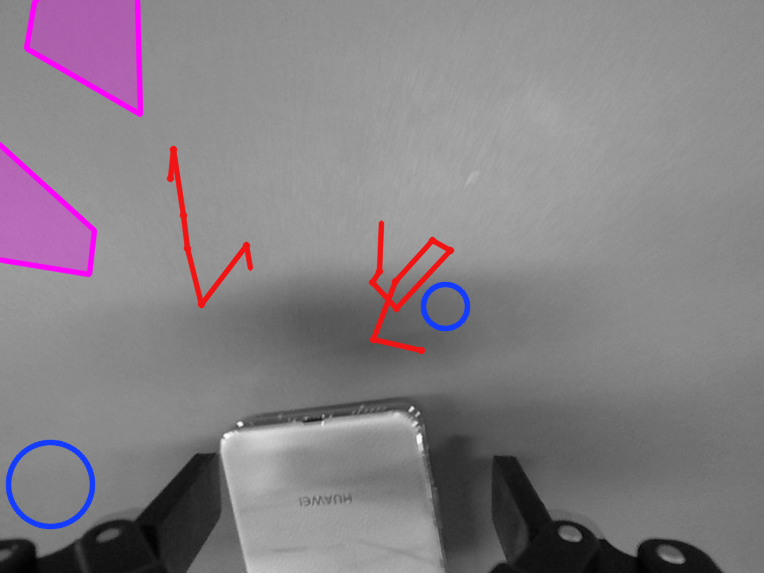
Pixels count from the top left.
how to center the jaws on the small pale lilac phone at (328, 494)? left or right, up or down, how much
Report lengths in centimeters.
1.0cm to the left, then 1.0cm down.

